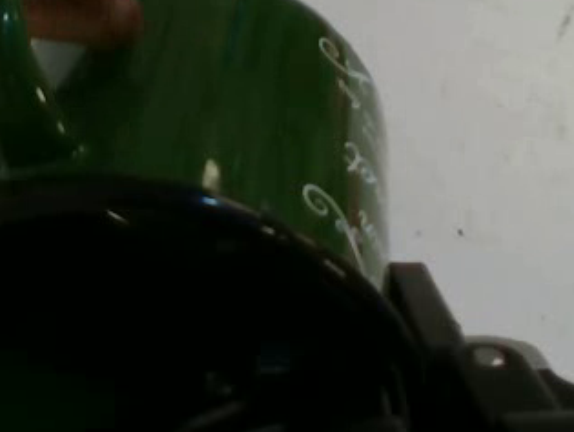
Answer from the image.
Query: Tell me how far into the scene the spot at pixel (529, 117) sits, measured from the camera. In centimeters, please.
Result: 37.7 cm
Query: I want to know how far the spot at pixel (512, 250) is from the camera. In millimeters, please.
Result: 358 mm
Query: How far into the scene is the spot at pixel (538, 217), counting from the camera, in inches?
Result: 14.3 in
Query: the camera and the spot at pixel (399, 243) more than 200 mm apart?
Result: yep
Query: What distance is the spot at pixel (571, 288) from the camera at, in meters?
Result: 0.356 m
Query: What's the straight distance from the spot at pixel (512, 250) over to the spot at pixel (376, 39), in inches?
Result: 3.3 in
